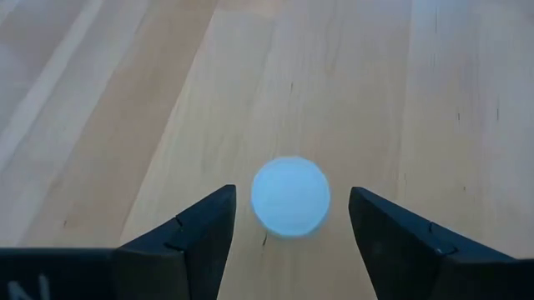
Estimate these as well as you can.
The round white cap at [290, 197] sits 26 mm from the gripper's fingertips.
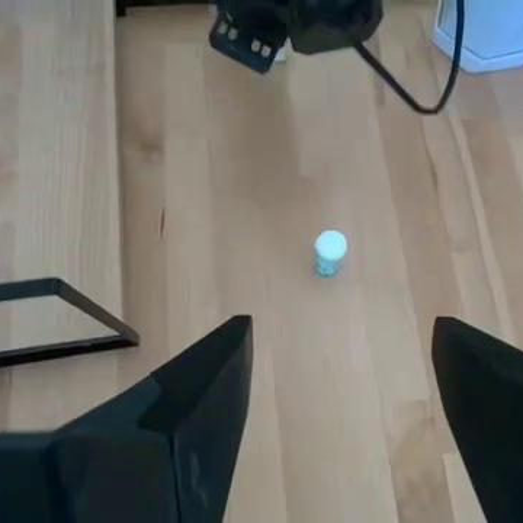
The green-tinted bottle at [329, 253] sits 300 mm from the gripper's fingertips.
